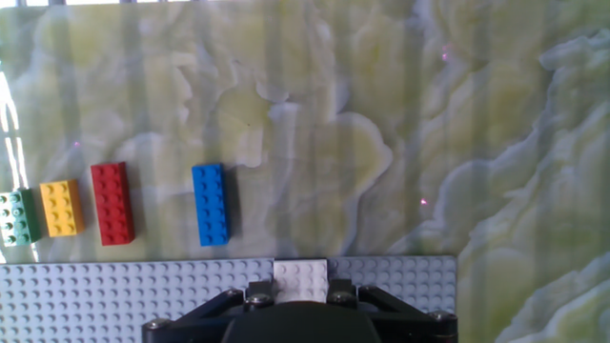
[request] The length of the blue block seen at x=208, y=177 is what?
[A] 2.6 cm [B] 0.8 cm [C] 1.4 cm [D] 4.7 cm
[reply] D
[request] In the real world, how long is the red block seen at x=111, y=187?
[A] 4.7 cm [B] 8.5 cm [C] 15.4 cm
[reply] A
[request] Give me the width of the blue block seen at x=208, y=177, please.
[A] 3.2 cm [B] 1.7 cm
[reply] B
